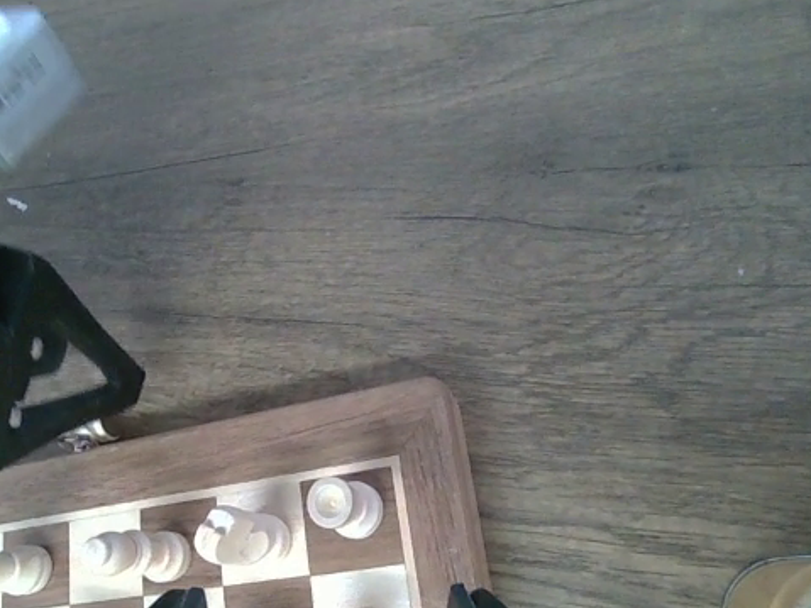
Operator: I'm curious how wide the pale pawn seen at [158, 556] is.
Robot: 1.3 cm
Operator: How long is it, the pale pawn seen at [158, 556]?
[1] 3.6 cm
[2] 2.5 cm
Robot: 1
